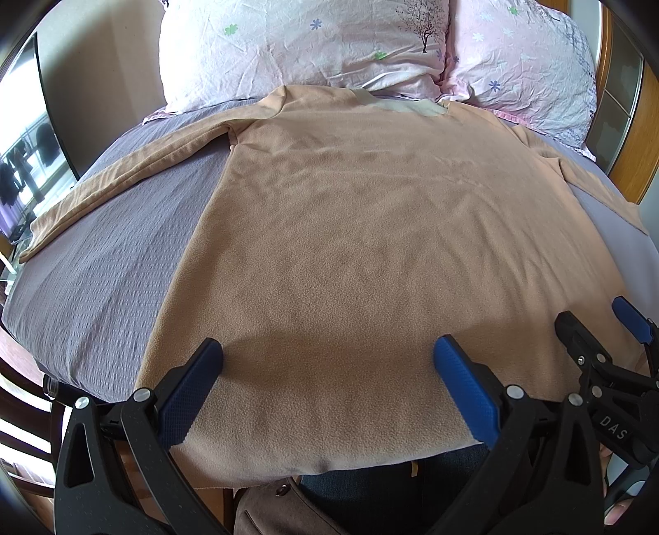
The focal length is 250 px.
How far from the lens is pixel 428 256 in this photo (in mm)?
143

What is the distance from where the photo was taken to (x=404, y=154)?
216 mm

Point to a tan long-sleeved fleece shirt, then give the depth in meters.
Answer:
[350,231], 0.155 meters

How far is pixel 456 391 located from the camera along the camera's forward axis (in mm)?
81

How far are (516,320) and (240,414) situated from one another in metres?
0.15

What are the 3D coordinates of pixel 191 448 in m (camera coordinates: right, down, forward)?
(-0.061, 0.081, 0.080)

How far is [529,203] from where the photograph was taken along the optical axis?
0.18m

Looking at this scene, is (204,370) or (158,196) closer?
(204,370)

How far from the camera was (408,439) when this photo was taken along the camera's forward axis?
8.6cm

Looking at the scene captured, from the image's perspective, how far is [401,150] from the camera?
0.728ft

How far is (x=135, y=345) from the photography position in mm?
109

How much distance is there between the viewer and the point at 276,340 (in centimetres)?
11.3

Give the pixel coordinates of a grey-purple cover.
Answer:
[115, 264]

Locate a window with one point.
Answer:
(19, 99)

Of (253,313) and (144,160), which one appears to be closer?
(253,313)

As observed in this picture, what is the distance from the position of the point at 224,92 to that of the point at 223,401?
1.469 feet

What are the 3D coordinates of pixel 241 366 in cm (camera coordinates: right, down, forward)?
(-3.9, 4.5, 10.5)

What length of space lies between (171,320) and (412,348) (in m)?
0.12

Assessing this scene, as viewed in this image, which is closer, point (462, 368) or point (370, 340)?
point (462, 368)

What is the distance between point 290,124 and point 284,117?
0.03 m
